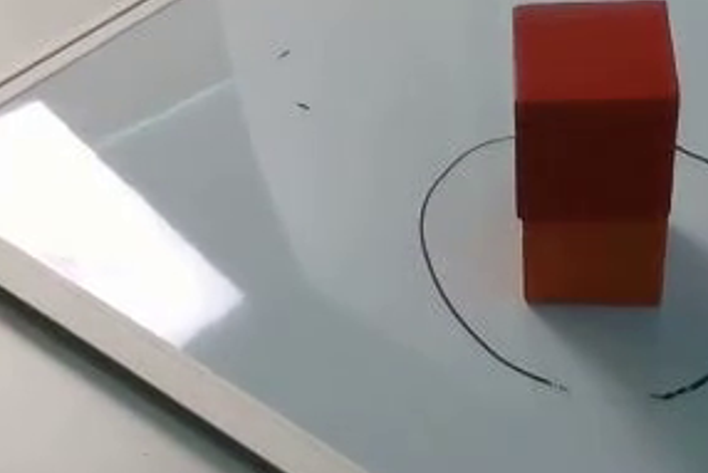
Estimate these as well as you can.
closest between the whiteboard and the red cube @ (x=595, y=107):
The red cube
the orange cube @ (x=595, y=261) distance from viewpoint:
51.0 centimetres
